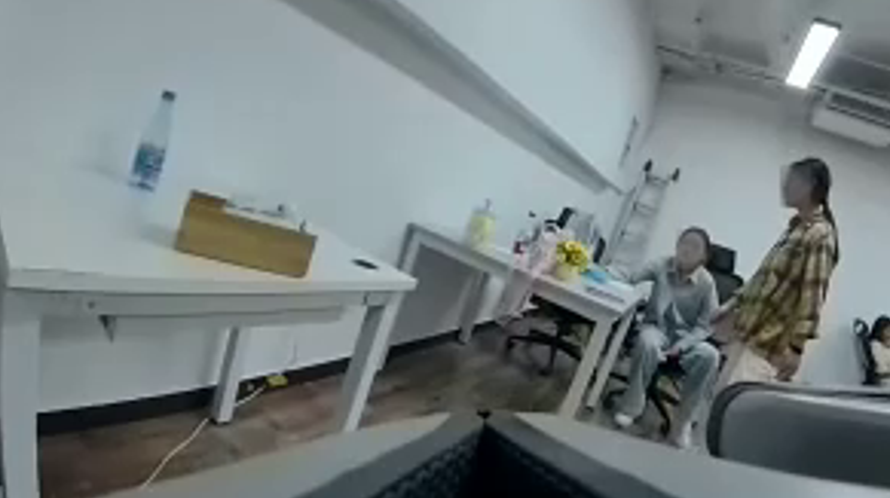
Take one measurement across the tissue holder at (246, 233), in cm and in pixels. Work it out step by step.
Real size ≈ 20.9 cm
Edge pixels: (184, 219), (312, 251)
Apparent size = √((312 - 184)² + (251 - 219)²) = 132 px
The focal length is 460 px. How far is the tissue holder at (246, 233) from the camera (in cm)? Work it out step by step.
Distance = focal length × real size / apparent size = 460 × 20.9 / 132 = 72.8 cm
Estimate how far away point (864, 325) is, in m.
3.742
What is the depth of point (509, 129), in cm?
250.1
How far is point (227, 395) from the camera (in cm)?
131.9
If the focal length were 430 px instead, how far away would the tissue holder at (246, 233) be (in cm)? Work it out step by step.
Distance = focal length × real size / apparent size = 430 × 20.9 / 132 = 68.1 cm
